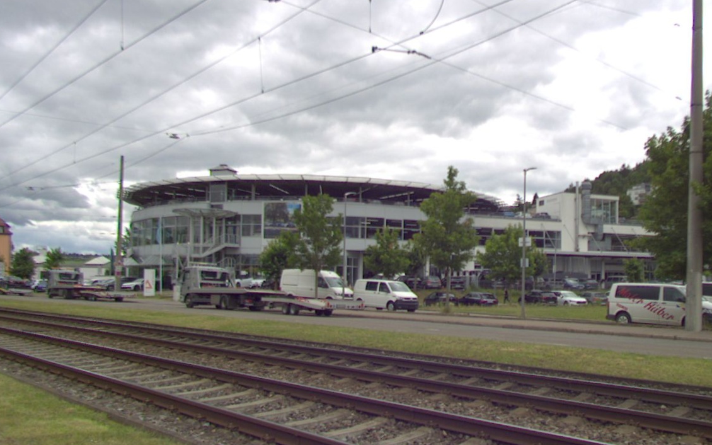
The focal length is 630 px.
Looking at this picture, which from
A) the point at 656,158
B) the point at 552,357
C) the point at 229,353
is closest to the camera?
the point at 552,357

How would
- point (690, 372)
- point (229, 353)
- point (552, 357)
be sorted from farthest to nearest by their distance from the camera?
point (229, 353) → point (552, 357) → point (690, 372)

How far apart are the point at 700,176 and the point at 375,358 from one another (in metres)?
13.9

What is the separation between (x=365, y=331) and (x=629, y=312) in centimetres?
1650

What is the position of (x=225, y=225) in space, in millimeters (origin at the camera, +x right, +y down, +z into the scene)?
(-14600, 507, 73671)

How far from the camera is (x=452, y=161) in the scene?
32.6 metres

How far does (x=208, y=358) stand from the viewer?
36.1 ft

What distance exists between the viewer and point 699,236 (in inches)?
792

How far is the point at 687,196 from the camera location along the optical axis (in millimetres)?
21087

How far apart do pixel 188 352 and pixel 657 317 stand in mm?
16847

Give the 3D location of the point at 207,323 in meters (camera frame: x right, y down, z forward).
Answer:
(-4.12, 2.78, 18.06)

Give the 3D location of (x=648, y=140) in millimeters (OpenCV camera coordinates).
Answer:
(10695, -2933, 22233)

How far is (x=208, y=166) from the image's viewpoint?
74.8 metres

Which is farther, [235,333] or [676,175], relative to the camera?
[676,175]

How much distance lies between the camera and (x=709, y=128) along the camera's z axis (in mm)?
20556

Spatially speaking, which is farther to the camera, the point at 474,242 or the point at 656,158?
the point at 474,242

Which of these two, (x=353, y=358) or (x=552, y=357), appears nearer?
(x=552, y=357)

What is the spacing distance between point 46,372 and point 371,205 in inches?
2466

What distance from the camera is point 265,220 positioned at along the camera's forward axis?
7147 cm

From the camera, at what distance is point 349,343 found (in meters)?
13.2

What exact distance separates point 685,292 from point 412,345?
17063 millimetres

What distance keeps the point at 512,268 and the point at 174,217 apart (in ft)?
141

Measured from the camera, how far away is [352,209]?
71.5m
